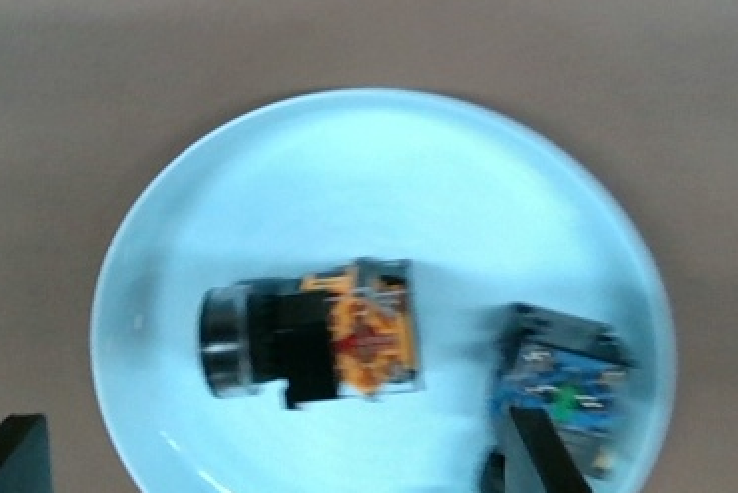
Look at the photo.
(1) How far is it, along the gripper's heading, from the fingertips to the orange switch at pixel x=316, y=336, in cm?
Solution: 6.8 centimeters
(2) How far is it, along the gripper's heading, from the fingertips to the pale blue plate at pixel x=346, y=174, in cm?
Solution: 8.9 centimeters
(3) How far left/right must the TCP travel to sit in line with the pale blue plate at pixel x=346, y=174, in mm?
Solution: 15 millimeters to the right
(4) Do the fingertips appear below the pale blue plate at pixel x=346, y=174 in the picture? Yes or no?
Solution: yes
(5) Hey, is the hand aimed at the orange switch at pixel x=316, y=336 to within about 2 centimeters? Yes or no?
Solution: yes
